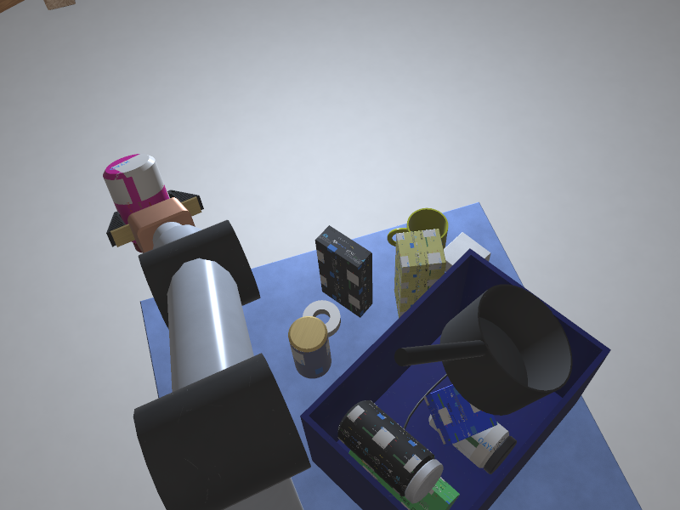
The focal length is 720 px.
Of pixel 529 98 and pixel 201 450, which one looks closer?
pixel 201 450

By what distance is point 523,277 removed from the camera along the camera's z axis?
7.241 feet

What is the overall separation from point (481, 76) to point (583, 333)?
1.797 meters

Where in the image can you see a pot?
[512,343]

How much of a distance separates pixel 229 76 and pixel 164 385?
5.623ft

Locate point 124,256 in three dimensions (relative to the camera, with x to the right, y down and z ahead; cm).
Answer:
(-69.6, 0.4, 231.6)

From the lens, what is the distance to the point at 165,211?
0.923m

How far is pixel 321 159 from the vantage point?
8.177 ft

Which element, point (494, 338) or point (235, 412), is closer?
point (235, 412)

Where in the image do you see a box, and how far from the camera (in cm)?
[416,265], 116.1 cm

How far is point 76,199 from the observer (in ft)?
8.032

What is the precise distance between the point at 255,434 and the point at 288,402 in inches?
29.34

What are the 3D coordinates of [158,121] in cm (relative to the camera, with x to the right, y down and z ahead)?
(-66.4, -48.7, 262.1)

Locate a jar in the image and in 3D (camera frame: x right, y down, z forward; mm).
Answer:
(389, 450), at (69, 273, 998)

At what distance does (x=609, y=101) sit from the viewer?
101.33 inches

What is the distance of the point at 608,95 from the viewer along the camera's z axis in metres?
2.589

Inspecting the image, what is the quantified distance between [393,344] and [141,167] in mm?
461

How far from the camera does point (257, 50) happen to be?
2.798 metres

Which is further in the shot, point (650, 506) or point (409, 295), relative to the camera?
point (650, 506)

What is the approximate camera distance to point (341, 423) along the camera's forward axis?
1042 mm
